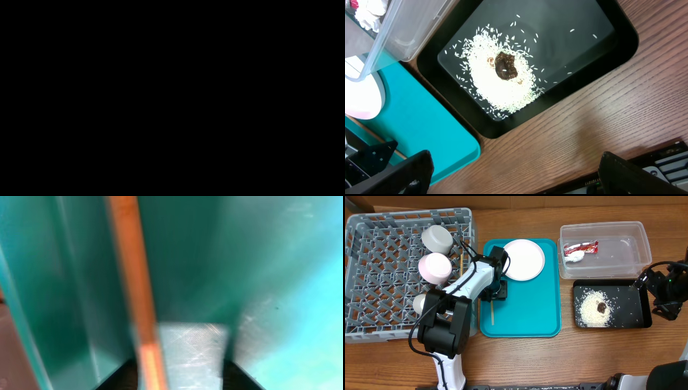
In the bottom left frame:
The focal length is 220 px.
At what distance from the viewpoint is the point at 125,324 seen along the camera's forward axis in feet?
0.28

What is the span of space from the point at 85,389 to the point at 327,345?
10.5 centimetres

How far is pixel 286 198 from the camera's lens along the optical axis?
2.47 inches

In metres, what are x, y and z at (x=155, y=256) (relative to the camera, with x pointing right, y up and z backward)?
(-0.005, 0.012, -0.073)

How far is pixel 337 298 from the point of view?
0.251ft

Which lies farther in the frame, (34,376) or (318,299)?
(34,376)

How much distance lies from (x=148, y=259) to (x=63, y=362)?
0.05 meters

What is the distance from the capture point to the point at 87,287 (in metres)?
0.08

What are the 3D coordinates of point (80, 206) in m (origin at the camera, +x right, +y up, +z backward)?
(-0.028, 0.026, -0.067)

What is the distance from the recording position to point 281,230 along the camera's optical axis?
6.7 centimetres

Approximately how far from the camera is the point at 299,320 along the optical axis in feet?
0.27

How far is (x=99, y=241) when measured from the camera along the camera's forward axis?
0.07 metres

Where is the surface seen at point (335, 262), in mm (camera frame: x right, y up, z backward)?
(55, 10, -71)

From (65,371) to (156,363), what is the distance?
3.6 centimetres

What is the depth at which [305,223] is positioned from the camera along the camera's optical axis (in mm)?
66

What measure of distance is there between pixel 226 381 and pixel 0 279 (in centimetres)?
8.5

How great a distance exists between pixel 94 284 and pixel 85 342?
2.6cm

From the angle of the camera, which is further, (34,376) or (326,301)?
(34,376)

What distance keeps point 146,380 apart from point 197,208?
0.248 feet

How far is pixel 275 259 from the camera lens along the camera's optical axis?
0.07m

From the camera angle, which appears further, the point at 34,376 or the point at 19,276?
the point at 34,376
